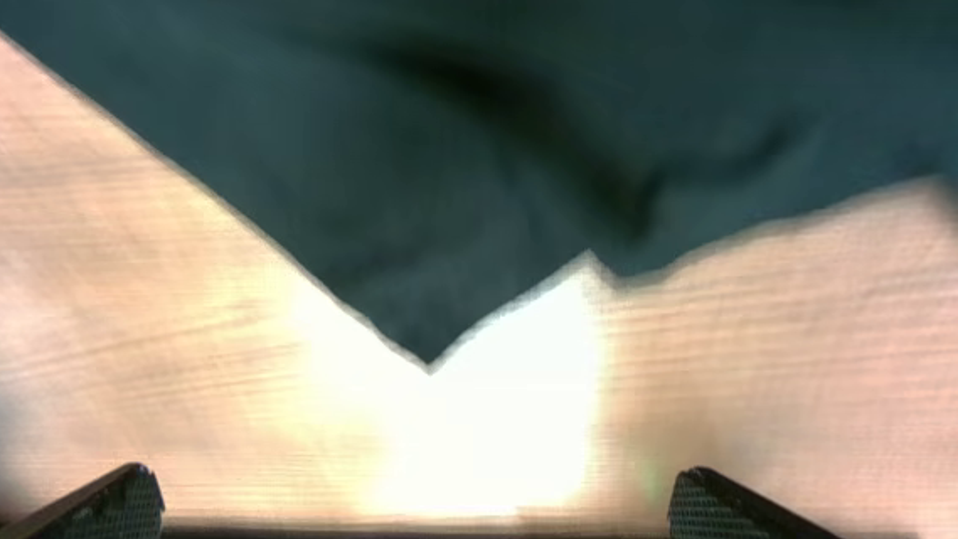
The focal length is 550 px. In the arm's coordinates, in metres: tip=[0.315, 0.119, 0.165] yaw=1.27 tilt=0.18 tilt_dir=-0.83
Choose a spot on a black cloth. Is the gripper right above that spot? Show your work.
Black cloth: at (450, 137)
Where the gripper would land: (452, 170)
Offset right in the image ≈ -0.002 m
Offset up in the image ≈ 0.013 m
Image right, in the arm's axes = (cos(yaw), sin(yaw)) = (cos(1.27), sin(1.27)) = (0.296, 0.955)
Image up, in the arm's axes = (-sin(yaw), cos(yaw)) = (-0.955, 0.296)
Move = offset right · image right + offset up · image up = -0.002 · (0.296, 0.955) + 0.013 · (-0.955, 0.296) = (-0.013, 0.002) m
Target = tip + move = (0.315, 0.119) + (-0.013, 0.002) = (0.302, 0.121) m
Distance to move = √((-0.013)² + 0.002²) = 0.013 m
Lined up (within 0.02 m)? 0.013 < 0.02, so yes
